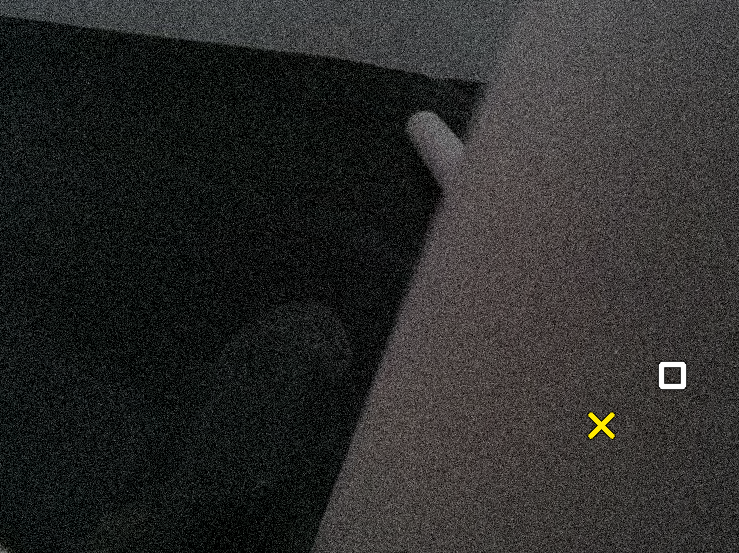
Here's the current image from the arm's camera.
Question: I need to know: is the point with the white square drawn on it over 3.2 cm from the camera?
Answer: Yes

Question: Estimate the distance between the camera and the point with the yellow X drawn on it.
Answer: Roughly 6.4 cm

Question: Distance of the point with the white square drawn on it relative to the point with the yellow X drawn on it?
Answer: Roughly 0.8 cm

